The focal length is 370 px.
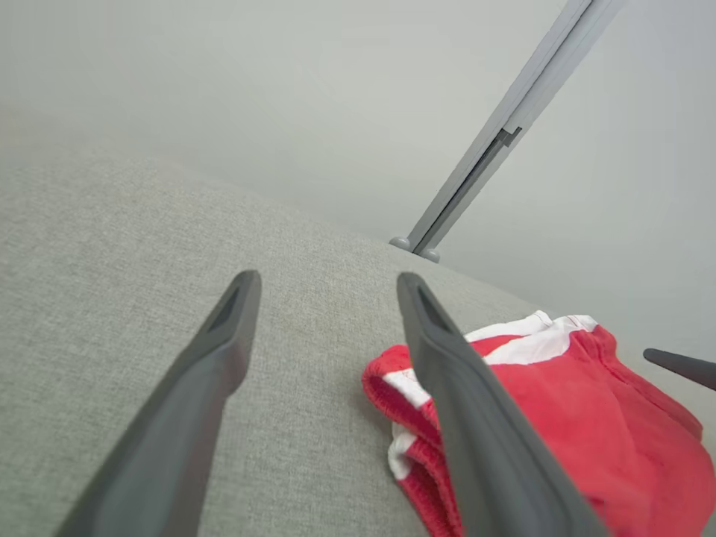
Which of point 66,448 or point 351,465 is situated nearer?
point 66,448

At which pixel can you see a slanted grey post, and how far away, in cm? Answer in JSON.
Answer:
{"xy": [498, 142], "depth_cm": 61.8}

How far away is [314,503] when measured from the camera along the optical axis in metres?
0.158

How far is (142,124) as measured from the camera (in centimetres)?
56.9

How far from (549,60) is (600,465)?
560mm

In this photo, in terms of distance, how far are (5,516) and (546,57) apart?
0.705 m

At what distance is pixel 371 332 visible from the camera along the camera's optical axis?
0.259 metres

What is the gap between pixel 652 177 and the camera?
0.643 metres

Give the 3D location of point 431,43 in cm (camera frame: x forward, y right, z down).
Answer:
(51.6, 10.7, -32.7)

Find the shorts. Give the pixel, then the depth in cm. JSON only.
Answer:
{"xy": [580, 418], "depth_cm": 22.8}

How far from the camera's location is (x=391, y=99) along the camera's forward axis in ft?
1.834

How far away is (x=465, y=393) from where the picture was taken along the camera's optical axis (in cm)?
7.0

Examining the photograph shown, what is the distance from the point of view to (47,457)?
4.94 inches

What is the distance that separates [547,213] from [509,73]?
0.272 metres

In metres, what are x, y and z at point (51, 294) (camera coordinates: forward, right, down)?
(0.172, -0.155, 0.013)

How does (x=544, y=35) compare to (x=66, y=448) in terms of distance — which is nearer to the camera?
(x=66, y=448)

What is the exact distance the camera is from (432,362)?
0.262 feet

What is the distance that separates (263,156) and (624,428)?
1.900ft

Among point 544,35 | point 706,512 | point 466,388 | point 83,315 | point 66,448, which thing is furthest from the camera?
point 544,35
